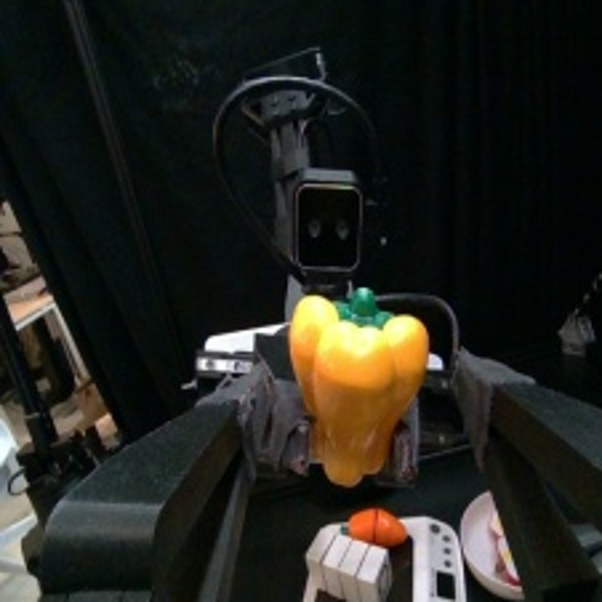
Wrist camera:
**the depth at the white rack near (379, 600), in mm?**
454 millimeters

